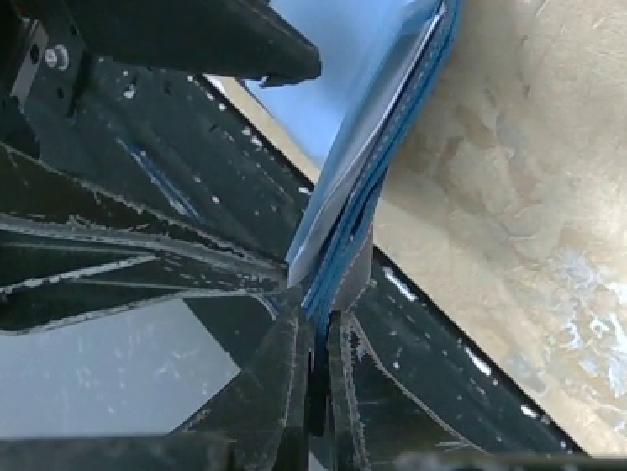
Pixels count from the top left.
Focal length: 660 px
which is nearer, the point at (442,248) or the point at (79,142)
The point at (442,248), by the look of it.

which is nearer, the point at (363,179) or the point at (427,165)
The point at (363,179), by the look of it.

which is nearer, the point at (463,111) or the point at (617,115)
The point at (617,115), by the look of it.

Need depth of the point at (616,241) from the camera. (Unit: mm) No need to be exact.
It's roughly 207 millimetres from the lens.

